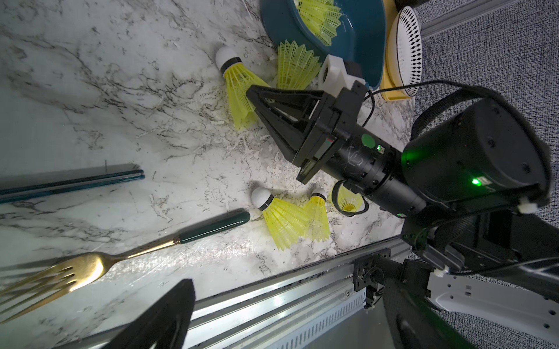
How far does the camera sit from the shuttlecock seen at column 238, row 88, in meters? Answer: Around 0.201 meters
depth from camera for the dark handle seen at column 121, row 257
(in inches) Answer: Around 6.8 inches
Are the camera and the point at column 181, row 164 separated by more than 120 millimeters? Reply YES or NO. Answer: YES
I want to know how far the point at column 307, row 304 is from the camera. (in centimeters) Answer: Around 34.9 centimeters
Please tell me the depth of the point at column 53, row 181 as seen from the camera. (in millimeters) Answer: Around 145 millimeters
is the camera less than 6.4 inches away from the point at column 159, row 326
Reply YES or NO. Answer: YES
